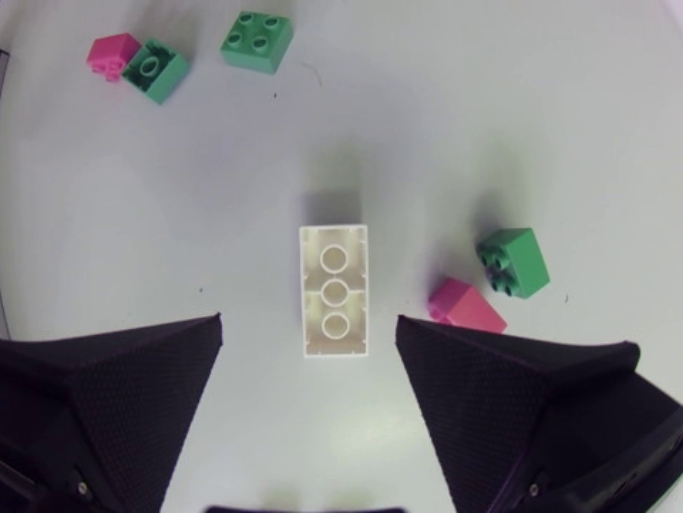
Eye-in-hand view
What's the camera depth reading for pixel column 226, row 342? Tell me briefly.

17.4 centimeters or so.

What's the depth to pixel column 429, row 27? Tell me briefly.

About 16.3 centimeters from the camera.

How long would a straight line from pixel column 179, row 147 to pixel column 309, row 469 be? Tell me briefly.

It comes to 21.9 centimeters.

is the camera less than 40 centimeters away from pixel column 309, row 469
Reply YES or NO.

YES

